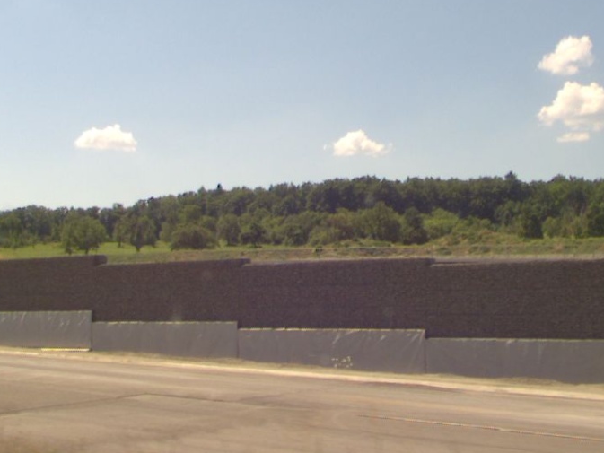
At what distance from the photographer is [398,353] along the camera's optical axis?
125ft

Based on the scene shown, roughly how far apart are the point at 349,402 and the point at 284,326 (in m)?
15.6

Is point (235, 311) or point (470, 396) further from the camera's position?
point (235, 311)

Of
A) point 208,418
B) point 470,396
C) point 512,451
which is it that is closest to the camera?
point 512,451

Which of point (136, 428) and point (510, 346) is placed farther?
point (510, 346)

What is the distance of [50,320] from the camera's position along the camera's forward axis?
164 feet

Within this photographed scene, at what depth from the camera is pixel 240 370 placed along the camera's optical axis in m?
36.9

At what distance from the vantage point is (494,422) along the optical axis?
2287 cm

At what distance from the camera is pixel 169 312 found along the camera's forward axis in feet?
150

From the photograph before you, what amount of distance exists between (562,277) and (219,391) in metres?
14.8

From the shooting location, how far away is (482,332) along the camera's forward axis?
36333 millimetres

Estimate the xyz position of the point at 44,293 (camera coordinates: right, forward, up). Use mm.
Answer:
(-14961, 50922, -3790)

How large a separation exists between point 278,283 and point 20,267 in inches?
732

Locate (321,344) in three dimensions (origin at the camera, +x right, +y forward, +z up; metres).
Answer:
(0.90, 40.17, -5.24)

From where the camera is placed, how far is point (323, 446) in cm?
1830

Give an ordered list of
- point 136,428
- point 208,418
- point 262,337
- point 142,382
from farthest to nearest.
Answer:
1. point 262,337
2. point 142,382
3. point 208,418
4. point 136,428

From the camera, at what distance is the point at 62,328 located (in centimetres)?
4950

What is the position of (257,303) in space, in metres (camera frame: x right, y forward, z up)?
(-2.20, 42.70, -3.62)

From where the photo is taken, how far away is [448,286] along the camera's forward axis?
3726 cm

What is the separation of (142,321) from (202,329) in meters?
4.13

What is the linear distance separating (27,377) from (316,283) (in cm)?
1431

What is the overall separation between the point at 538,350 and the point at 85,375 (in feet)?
57.9

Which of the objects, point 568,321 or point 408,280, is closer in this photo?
point 568,321
